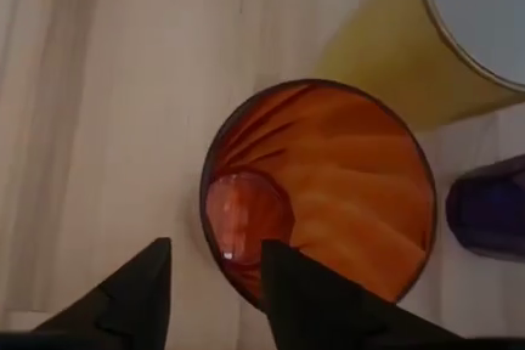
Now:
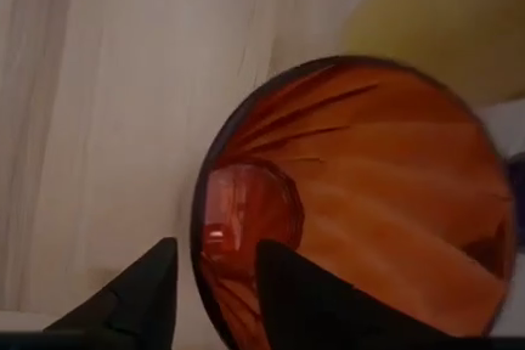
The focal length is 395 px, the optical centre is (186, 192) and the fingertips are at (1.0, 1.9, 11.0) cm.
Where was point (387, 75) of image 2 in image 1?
[339, 95]
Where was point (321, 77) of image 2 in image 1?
[292, 98]
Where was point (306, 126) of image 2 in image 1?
[283, 140]
